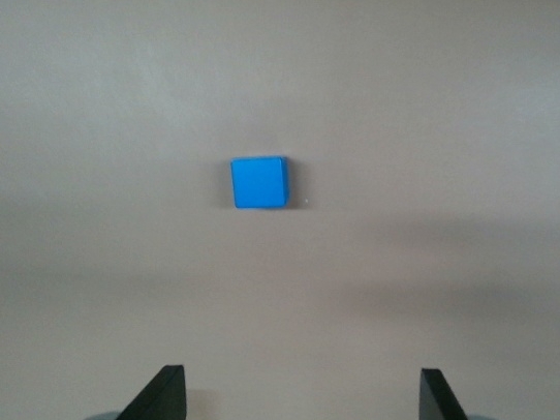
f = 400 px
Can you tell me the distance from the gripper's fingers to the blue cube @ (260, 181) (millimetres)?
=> 268 mm
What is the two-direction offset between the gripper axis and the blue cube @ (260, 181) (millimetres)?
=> left: 59 mm, up: 82 mm
